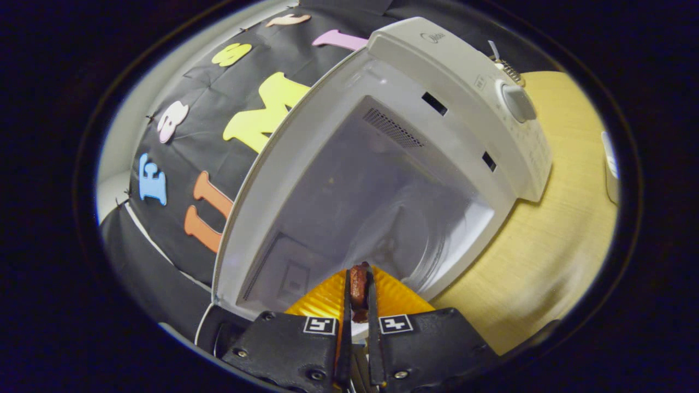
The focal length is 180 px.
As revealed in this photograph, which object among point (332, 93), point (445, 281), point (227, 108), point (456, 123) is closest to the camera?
point (332, 93)

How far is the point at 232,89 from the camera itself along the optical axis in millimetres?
442

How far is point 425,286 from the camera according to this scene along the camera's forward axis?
16.7 cm

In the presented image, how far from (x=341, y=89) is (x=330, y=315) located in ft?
0.47

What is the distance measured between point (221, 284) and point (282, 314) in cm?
10.3

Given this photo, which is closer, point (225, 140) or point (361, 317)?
point (361, 317)

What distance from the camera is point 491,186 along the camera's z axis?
0.440ft

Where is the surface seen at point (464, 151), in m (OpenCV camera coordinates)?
(0.093, -0.046, 0.117)

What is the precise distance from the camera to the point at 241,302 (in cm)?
13.3

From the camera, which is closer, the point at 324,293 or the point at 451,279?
the point at 324,293

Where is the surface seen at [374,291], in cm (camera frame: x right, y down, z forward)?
(1.4, 6.6, 9.9)

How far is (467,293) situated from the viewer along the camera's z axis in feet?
0.49

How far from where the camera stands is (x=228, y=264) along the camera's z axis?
0.353 feet

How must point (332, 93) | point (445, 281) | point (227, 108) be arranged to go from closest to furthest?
point (332, 93)
point (445, 281)
point (227, 108)

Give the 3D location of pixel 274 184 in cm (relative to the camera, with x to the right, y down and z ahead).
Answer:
(-4.3, -1.1, 9.1)

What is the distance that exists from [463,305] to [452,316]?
5.79 inches

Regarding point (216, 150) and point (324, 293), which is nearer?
point (324, 293)

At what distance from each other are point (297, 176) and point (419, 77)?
113 millimetres

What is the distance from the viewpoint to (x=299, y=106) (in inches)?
3.15

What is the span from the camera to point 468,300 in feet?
0.46

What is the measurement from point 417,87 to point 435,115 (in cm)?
2.7

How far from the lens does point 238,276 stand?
0.370 ft

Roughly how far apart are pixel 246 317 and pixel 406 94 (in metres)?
0.27
